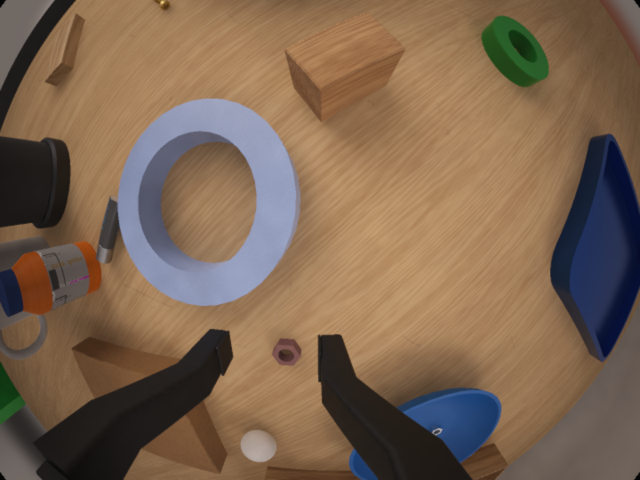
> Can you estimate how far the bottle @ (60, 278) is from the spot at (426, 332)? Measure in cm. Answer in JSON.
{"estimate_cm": 26.2}
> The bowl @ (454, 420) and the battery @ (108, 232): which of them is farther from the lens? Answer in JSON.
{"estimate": "bowl"}
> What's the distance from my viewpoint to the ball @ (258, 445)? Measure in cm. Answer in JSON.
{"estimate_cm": 14.0}
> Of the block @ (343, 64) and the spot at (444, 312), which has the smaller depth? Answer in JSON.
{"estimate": "block @ (343, 64)"}
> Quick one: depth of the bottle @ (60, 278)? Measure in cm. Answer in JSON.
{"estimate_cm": 10.2}
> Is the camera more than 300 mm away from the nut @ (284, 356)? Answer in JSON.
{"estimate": false}
